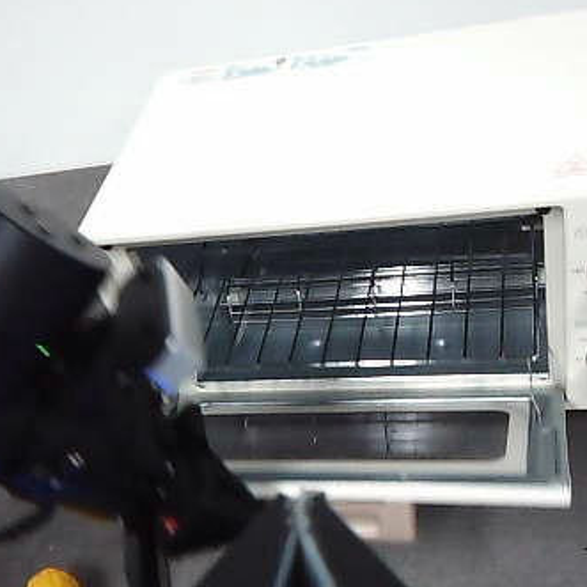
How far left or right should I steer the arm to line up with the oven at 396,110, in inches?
right by 2.3 in
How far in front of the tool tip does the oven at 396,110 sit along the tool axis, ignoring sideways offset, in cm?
42.2 cm
